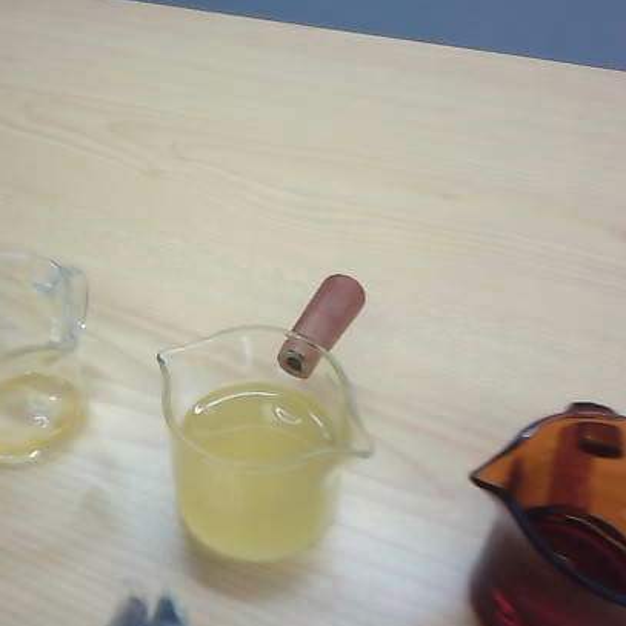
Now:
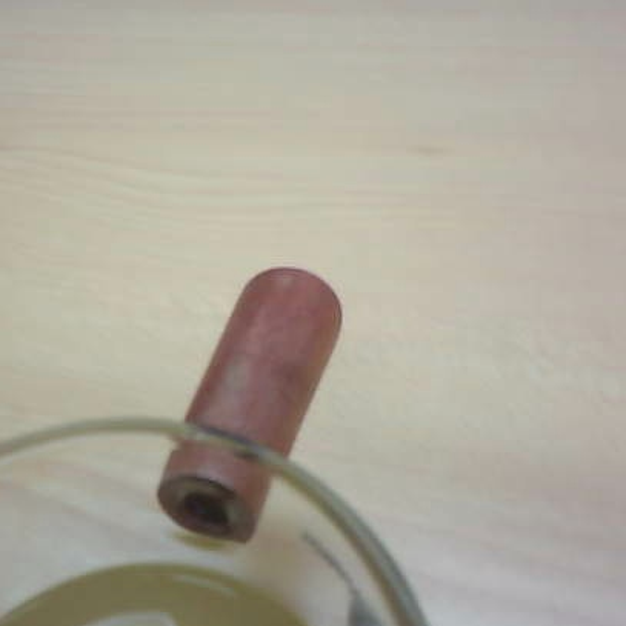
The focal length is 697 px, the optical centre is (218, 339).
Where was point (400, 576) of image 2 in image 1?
[360, 411]
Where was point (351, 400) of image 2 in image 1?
[358, 335]
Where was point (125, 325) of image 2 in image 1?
[248, 281]
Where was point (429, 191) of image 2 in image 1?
[438, 224]
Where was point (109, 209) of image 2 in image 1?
[244, 210]
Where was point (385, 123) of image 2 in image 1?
[426, 171]
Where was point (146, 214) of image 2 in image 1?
[266, 216]
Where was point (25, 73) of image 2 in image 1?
[195, 99]
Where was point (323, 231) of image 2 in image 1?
[368, 241]
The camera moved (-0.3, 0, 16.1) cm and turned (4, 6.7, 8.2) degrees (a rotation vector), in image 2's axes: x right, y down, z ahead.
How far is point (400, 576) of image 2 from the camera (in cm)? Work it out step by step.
In image 1: (360, 411)
Lens distortion: small
With the camera's turn undone = (360, 411) rotated by (-4, -6.7, -8.2) degrees = (290, 444)
Shift in y = 444 - 576 = -132 px
Pixels from centre = 444 - 339 = 105 px
Depth = (focal length * move down - pixels from centre * move ahead) / shift = (697 * 0 - 105 * 16.1) / (-132) = (0 - 1690.5) / (-132) = -1690.5 / (-132) = 12.8 cm
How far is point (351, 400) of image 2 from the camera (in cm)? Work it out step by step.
In image 1: (358, 335)
Lens distortion: small
With the camera's turn undone = (358, 335) rotated by (-4, -6.7, -8.2) degrees = (277, 369)
Shift in x = 277 - 351 = -74 px
Pixels from centre = 277 - 218 = 59 px
Depth = (focal length * move right - pixels from centre * move ahead) / shift = (697 * (-0.3) - 59 * 16.1) / (-74) = (-209.1 - 949.9) / (-74) = -1159 / (-74) = 15.7 cm
